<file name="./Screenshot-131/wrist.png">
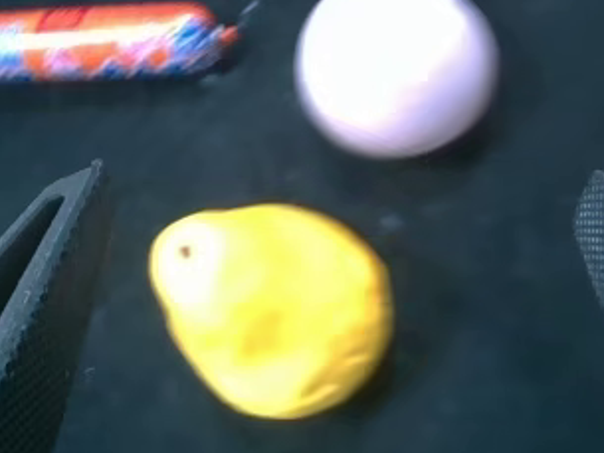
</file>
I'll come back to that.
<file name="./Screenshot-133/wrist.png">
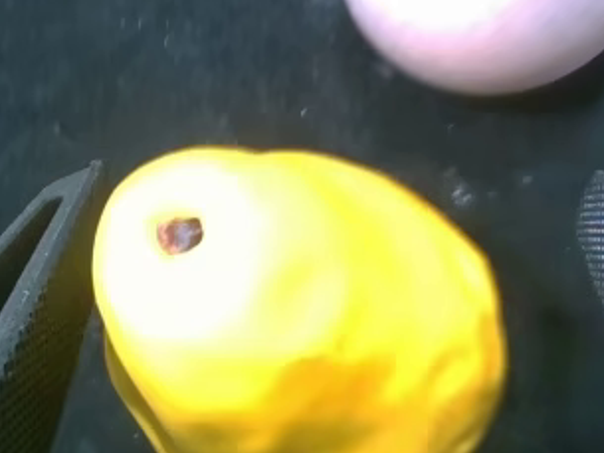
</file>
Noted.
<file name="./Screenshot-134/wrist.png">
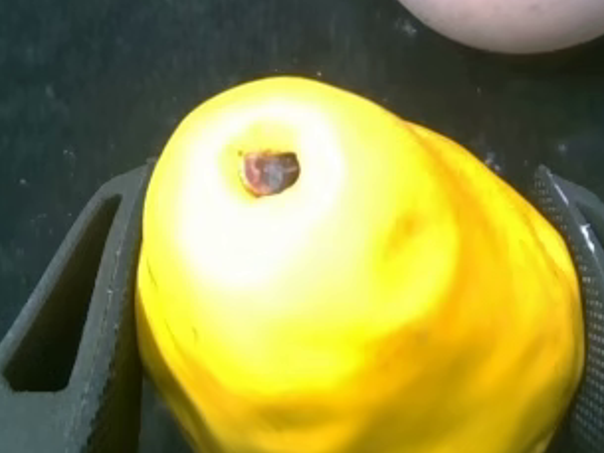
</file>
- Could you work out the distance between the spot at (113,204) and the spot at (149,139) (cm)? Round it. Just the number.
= 4
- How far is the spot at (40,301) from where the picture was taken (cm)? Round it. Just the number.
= 9
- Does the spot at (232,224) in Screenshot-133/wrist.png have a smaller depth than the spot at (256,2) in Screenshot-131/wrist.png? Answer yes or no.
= yes
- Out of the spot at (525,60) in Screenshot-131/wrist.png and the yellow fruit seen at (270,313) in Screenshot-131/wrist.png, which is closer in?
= yellow fruit seen at (270,313) in Screenshot-131/wrist.png
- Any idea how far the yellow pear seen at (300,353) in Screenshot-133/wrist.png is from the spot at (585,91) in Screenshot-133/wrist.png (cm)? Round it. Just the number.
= 12
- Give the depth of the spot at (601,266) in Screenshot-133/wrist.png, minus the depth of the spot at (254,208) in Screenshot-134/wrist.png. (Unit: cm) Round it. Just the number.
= 5
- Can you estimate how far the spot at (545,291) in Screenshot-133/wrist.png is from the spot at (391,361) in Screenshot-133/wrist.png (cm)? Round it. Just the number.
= 8
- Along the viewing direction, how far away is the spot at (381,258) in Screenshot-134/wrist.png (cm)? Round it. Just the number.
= 7
